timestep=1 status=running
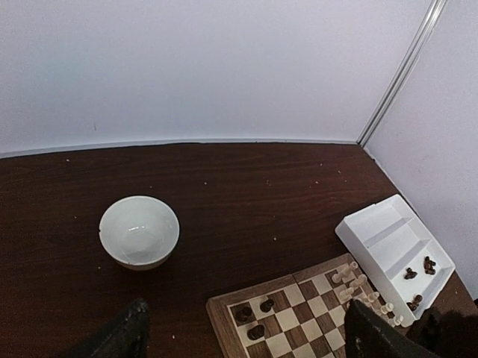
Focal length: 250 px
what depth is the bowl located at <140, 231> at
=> The bowl located at <140, 231> sits 14.6 inches from the camera.
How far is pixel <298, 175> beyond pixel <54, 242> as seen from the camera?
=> Behind pixel <54, 242>, at a greater camera distance, sits pixel <298, 175>, by 11.4 inches.
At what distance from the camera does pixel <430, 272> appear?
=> Pixel <430, 272> lies at roughly 19.0 inches from the camera.
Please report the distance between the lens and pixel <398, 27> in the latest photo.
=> From the look of it, pixel <398, 27> in the latest photo is 22.2 inches from the camera.
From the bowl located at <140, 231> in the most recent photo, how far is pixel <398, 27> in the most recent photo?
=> Pixel <398, 27> in the most recent photo lies at a distance from the bowl located at <140, 231> in the most recent photo of about 34.0 inches.
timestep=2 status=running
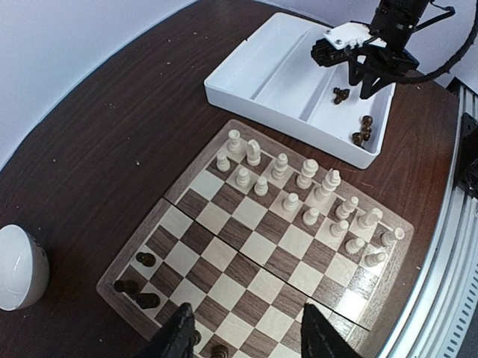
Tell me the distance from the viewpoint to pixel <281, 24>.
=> The estimated depth of pixel <281, 24> from the camera is 17.9 inches.
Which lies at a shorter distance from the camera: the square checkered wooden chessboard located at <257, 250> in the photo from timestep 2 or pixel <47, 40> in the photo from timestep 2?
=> In the depth comparison of the square checkered wooden chessboard located at <257, 250> in the photo from timestep 2 and pixel <47, 40> in the photo from timestep 2, the closer one is the square checkered wooden chessboard located at <257, 250> in the photo from timestep 2.
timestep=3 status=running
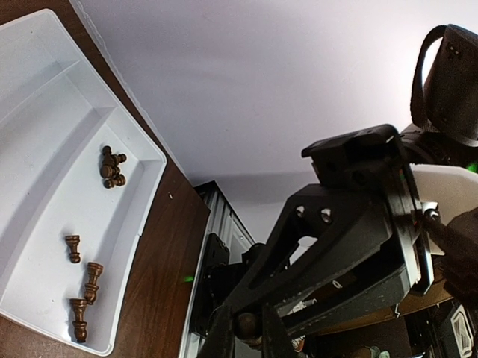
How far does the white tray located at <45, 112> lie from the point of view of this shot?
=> The white tray located at <45, 112> is at a depth of 8.1 inches.
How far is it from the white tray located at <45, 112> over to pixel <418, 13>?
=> The straight-line distance between the white tray located at <45, 112> and pixel <418, 13> is 22.1 inches.
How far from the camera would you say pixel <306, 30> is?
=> The camera depth at pixel <306, 30> is 13.6 inches.
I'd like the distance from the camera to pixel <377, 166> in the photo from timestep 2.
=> The z-distance from the camera to pixel <377, 166> in the photo from timestep 2 is 13.1 inches.
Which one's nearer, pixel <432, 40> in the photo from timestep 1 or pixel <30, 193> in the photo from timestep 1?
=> Weighing pixel <432, 40> in the photo from timestep 1 against pixel <30, 193> in the photo from timestep 1 for camera distance, the nearer is pixel <30, 193> in the photo from timestep 1.
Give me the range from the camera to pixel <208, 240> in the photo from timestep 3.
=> In camera coordinates, pixel <208, 240> in the photo from timestep 3 has a depth of 18.2 inches.
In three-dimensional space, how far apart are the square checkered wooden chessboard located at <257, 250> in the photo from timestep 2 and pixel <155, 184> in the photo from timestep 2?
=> Measured point to point, the square checkered wooden chessboard located at <257, 250> in the photo from timestep 2 and pixel <155, 184> in the photo from timestep 2 are 6.5 inches apart.
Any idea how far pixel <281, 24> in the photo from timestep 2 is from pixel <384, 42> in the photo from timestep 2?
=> A straight line from pixel <281, 24> in the photo from timestep 2 to pixel <384, 42> in the photo from timestep 2 would be 10.8 inches long.
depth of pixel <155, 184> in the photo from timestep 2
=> Relative to the camera, pixel <155, 184> in the photo from timestep 2 sits at a depth of 12.9 inches.
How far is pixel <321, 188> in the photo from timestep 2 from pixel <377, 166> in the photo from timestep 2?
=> Between pixel <321, 188> in the photo from timestep 2 and pixel <377, 166> in the photo from timestep 2, the distance is 5.0 inches.
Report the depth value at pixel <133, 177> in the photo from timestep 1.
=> The z-distance from the camera to pixel <133, 177> in the photo from timestep 1 is 18.5 inches.
